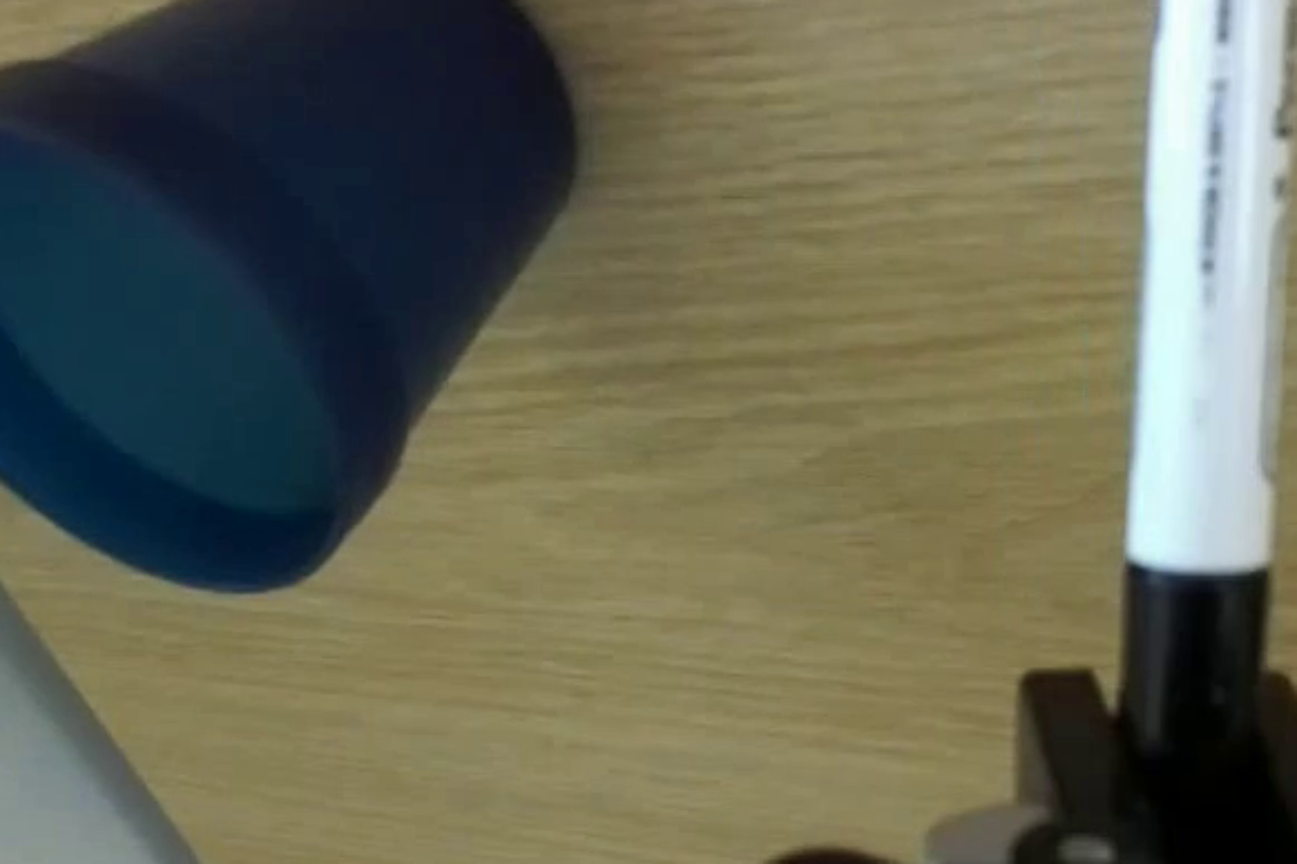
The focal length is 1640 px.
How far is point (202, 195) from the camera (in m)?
0.190
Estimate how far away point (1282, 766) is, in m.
0.147
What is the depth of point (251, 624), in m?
0.399
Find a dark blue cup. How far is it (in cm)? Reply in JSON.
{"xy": [195, 228], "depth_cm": 19.1}
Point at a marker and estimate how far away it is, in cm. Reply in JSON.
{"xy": [1217, 139], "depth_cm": 13.3}
